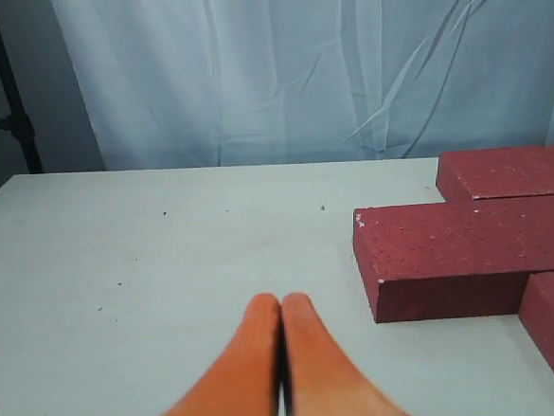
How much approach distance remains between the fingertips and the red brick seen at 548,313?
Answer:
Roughly 21.7 cm ahead of the tips.
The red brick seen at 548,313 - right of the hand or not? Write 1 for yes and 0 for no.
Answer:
1
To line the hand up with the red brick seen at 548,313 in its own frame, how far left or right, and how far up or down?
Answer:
Move 21.4 cm right and 13.7 cm down.
